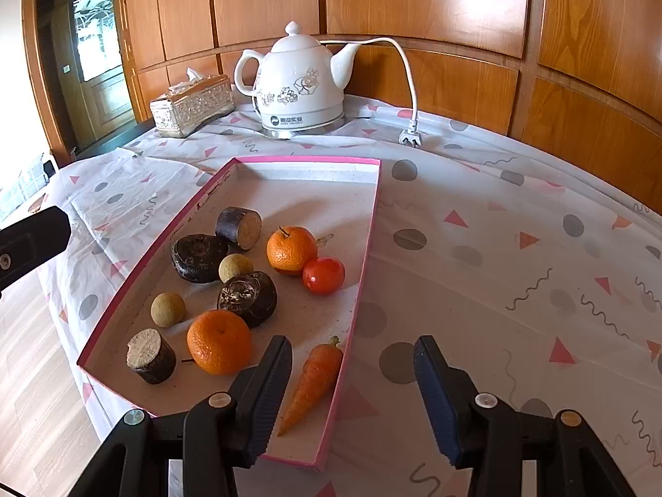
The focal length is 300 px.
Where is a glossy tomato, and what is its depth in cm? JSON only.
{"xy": [323, 276], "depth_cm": 20.8}
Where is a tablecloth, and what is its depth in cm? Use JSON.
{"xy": [530, 238], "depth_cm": 27.6}
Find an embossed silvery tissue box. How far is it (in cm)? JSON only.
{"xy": [192, 106], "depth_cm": 50.0}
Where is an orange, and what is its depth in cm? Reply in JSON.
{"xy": [290, 249], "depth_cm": 21.5}
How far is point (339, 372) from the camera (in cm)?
16.2
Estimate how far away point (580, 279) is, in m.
0.236
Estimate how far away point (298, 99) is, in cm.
40.4
